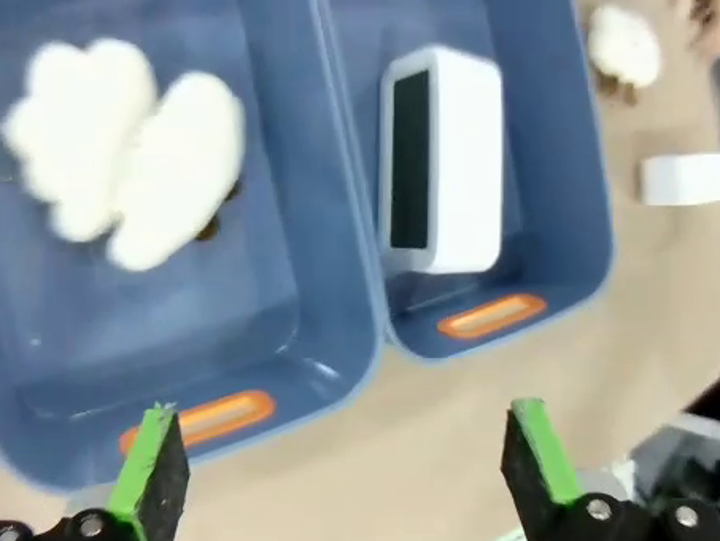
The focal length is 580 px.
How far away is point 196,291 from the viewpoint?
0.342 meters

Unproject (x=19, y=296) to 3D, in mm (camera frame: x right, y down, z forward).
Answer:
(-193, 15, 288)

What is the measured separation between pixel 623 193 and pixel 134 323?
46.7cm

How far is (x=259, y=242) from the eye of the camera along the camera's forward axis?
35.9cm

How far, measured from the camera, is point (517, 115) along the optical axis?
433mm

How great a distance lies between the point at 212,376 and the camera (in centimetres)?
34.8

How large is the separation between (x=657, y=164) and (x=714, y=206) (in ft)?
0.650

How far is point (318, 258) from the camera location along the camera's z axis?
0.337 meters

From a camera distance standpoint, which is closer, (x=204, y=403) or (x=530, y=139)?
(x=204, y=403)

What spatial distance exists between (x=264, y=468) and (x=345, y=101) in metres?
0.254

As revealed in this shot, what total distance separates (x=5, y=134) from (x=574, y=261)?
15.66 inches

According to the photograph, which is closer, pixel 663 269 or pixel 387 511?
pixel 387 511

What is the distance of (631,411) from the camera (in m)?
0.596

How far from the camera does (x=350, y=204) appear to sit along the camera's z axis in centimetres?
29.1

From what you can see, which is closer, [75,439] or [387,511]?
[75,439]

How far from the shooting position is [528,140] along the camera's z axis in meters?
0.429

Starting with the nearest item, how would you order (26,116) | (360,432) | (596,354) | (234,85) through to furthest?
(26,116), (234,85), (360,432), (596,354)

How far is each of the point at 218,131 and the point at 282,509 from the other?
0.271m

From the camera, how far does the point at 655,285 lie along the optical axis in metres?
0.587

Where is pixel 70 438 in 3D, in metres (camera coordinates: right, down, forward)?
(-0.157, 0.092, 0.277)

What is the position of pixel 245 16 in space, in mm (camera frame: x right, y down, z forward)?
(-71, -159, 334)

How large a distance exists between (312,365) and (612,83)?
1.341ft

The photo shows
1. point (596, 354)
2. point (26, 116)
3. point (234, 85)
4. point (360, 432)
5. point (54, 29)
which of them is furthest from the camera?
point (596, 354)
